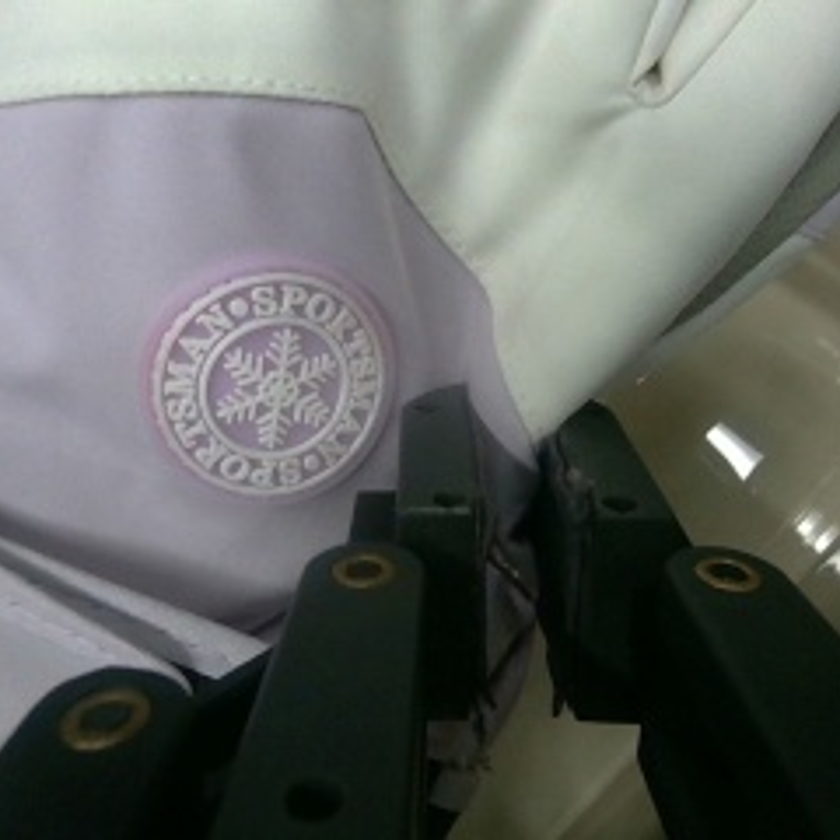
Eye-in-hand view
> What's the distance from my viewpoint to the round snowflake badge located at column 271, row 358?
Depth: 88 mm.
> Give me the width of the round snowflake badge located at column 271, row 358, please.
Approximately 27 mm.
